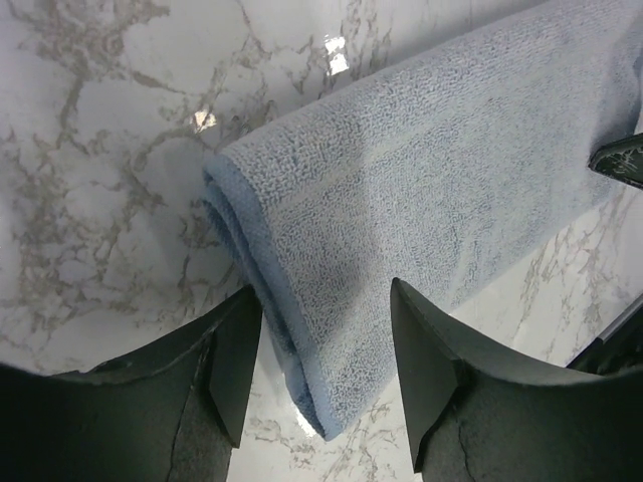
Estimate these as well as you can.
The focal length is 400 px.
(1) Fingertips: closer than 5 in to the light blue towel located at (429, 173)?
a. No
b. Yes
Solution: b
